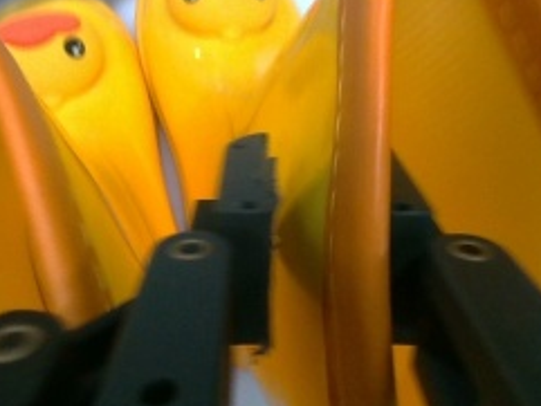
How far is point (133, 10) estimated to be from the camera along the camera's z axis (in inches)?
9.90

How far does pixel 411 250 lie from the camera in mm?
85

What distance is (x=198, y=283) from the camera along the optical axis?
6.9cm

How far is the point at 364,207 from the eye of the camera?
8.0cm

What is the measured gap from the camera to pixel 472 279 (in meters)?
0.070

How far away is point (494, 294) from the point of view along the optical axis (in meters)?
0.066

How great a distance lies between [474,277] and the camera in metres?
0.070

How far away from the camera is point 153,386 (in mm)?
53
